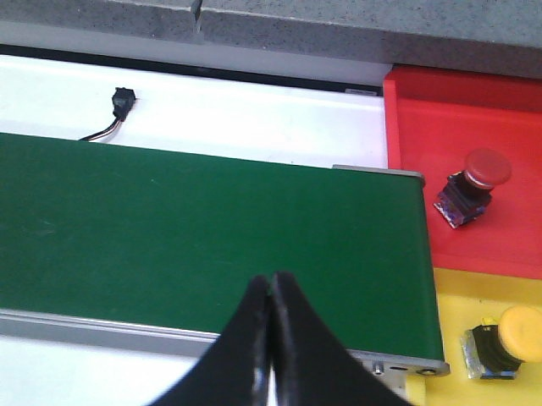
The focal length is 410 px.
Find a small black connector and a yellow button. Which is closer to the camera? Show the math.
Small black connector: pixel (123, 99), depth ≈ 45.9 cm
Yellow button: pixel (520, 326), depth ≈ 27.5 cm
Comparison: 27.5 < 45.9
Closer to the camera: yellow button
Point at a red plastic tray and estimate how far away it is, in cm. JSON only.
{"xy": [443, 113], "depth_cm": 48.1}
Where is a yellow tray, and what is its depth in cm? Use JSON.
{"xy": [469, 296], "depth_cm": 35.4}
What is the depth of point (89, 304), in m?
0.278
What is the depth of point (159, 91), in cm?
48.6
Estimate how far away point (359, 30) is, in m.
0.421
